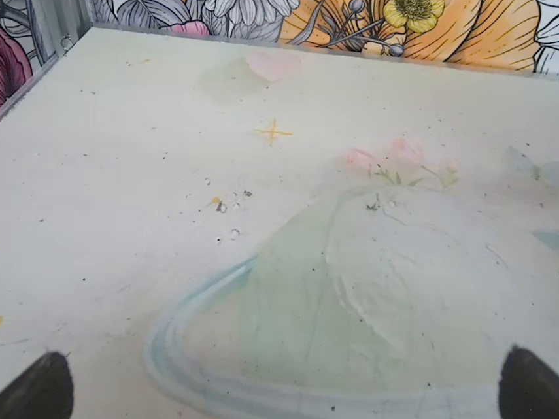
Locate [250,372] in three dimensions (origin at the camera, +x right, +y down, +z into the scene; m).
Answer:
(-0.013, 0.068, 0.221)

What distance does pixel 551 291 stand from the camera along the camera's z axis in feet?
0.835

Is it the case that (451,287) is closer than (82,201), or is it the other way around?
(451,287)

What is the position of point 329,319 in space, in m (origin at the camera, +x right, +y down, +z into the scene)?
(0.026, 0.050, 0.239)

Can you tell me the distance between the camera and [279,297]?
24.5 centimetres

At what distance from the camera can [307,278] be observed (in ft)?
0.829

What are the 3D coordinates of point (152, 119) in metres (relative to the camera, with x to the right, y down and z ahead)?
(-0.098, -0.067, 0.336)

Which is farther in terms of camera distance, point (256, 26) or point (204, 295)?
point (256, 26)

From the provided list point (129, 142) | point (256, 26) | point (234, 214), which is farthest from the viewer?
point (256, 26)

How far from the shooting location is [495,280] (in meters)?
0.258

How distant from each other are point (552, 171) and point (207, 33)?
34.9 cm

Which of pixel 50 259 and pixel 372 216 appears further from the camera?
pixel 372 216

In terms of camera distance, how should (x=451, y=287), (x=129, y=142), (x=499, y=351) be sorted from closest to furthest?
1. (x=499, y=351)
2. (x=451, y=287)
3. (x=129, y=142)

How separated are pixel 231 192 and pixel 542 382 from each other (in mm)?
224

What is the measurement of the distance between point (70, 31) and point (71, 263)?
29.8 centimetres

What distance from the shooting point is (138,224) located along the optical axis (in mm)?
273

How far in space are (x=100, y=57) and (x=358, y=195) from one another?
262 millimetres

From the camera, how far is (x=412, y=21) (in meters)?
0.419

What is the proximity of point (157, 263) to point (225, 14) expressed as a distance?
290 millimetres

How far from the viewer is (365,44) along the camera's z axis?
445 millimetres

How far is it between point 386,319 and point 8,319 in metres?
0.189

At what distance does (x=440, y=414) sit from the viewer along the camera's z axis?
21.2cm

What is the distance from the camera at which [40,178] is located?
11.49 inches
